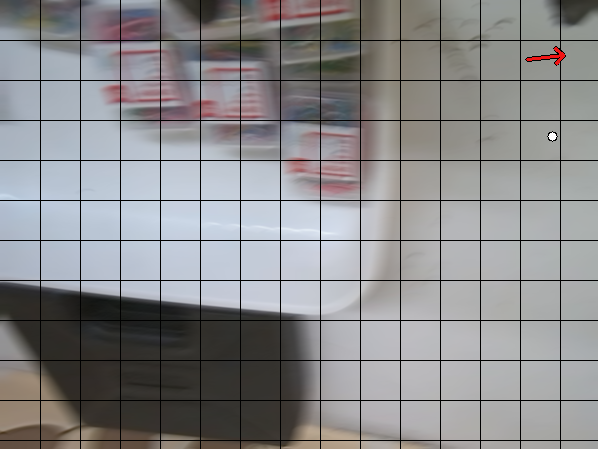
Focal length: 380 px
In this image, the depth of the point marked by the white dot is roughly 9 in.
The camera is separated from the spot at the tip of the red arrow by 8 in.
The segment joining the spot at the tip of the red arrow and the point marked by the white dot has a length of 2 in.
